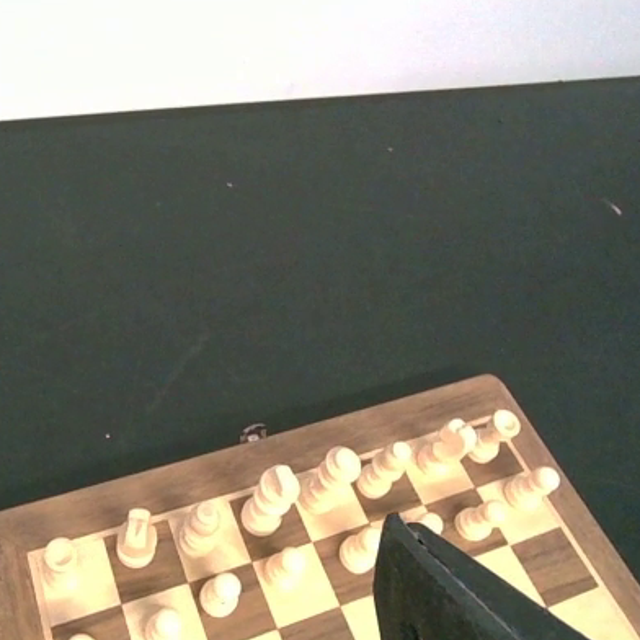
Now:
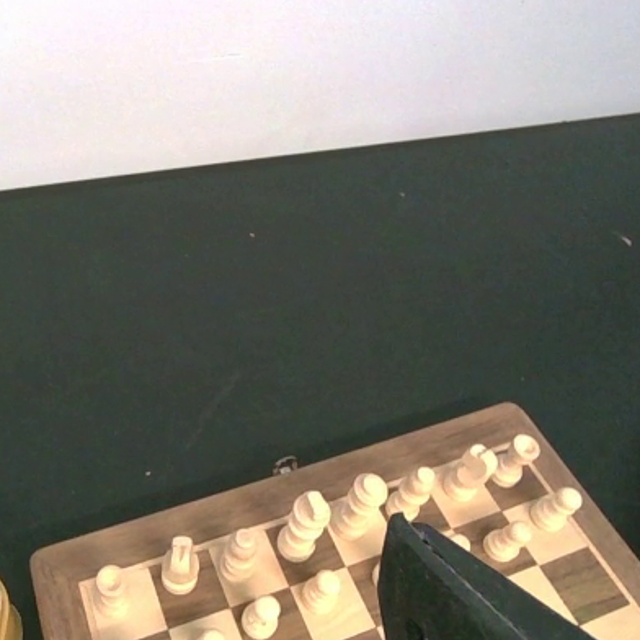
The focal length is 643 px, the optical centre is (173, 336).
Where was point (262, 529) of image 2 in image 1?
[225, 501]
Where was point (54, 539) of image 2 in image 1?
[3, 505]
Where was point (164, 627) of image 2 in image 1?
[117, 602]
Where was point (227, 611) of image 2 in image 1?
[185, 586]
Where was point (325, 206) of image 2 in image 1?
[308, 158]
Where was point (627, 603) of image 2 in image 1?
[596, 585]
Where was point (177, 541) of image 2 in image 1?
[134, 513]
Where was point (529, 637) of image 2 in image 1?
on the gripper
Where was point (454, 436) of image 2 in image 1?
[431, 408]
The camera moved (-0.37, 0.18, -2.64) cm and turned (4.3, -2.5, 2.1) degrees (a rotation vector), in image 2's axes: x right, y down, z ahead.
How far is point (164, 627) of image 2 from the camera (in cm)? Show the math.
Match in image 1: (117, 602)
Lens distortion: small
Without the rotation = (117, 602) rotated by (-4.3, 2.5, -2.1) degrees = (155, 661)
Disparity in y = 661 − 627 = 34 px
Pixels from centre = 661 − 336 = 325 px
Depth = (focal length × move down − pixels from centre × move ahead) ÷ disparity = (643 × 0.18 − 325 × (-2.64)) ÷ 34 = (115.74 − (-858)) ÷ 34 = 973.74 ÷ 34 = 28.6 cm
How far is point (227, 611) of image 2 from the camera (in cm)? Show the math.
Match in image 1: (185, 586)
Lens distortion: small
Without the rotation = (185, 586) rotated by (-4.3, 2.5, -2.1) degrees = (224, 643)
Disparity in y = 643 − 611 = 32 px
Pixels from centre = 643 − 336 = 307 px
Depth = (focal length × move down − pixels from centre × move ahead) ÷ disparity = (643 × 0.18 − 307 × (-2.64)) ÷ 32 = (115.74 − (-810.48)) ÷ 32 = 926.22 ÷ 32 = 28.9 cm
